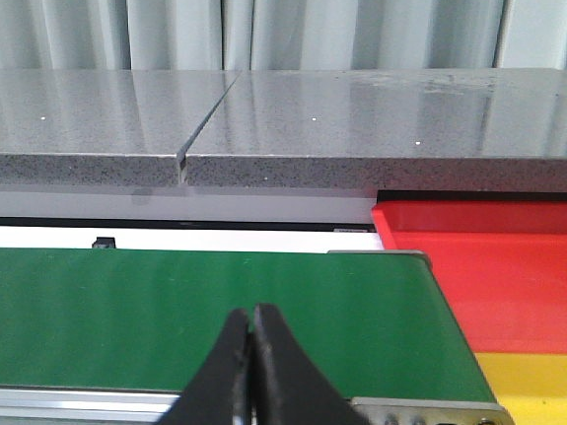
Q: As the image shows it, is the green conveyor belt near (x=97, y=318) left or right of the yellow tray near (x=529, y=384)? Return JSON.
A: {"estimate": "left"}
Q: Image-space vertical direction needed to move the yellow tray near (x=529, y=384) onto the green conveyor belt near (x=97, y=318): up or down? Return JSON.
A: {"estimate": "up"}
